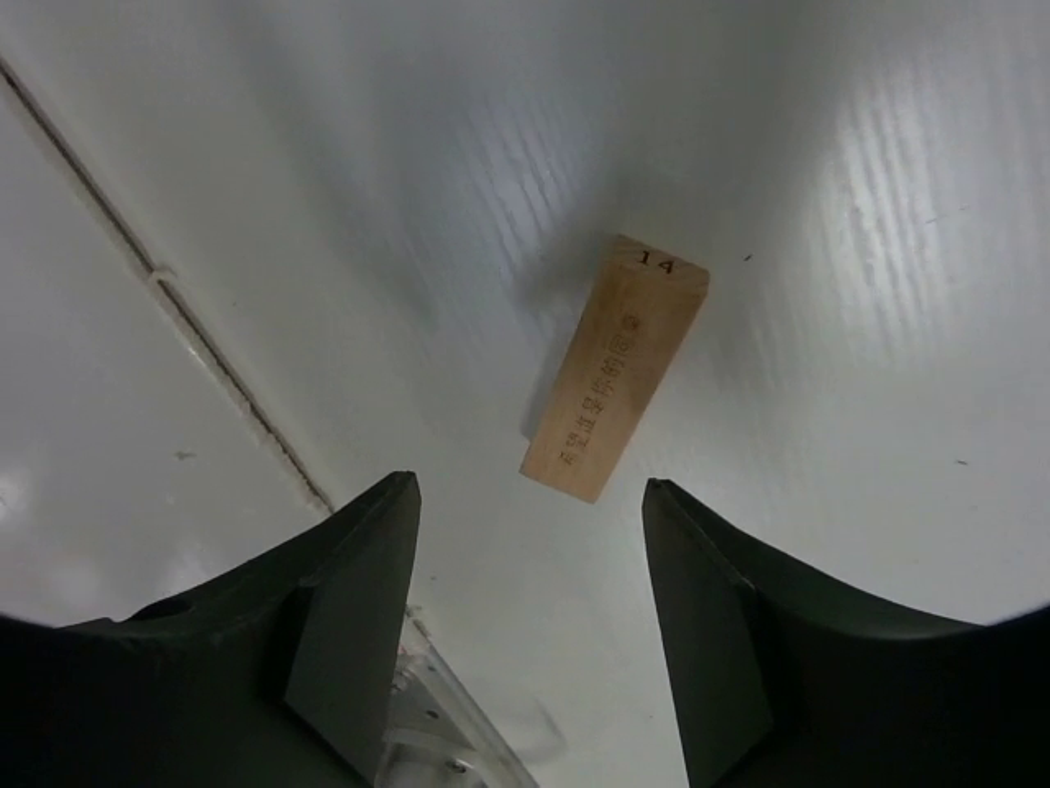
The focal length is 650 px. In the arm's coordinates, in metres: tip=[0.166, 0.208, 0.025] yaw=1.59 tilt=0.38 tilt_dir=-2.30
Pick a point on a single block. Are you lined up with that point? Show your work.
Single block: pixel (616, 370)
Where the gripper would land: (558, 416)
Gap right in the picture ≈ 0.014 m
Gap up in the picture ≈ 0.017 m
Picture right, in the arm's axes = (cos(yaw), sin(yaw)) = (cos(1.59), sin(1.59)) = (-0.019, 1.000)
Picture up, in the arm's axes = (-sin(yaw), cos(yaw)) = (-1.000, -0.019)
Move = gap right · picture right + gap up · picture up = 0.014 · (-0.019, 1.000) + 0.017 · (-1.000, -0.019) = (-0.017, 0.014) m
Target = tip + move = (0.166, 0.208) + (-0.017, 0.014) = (0.149, 0.222) m
Length of the move = √((-0.017)² + 0.014²) = 0.022 m
Lined up (within 0.02 m)? 0.022 ≥ 0.02, so no
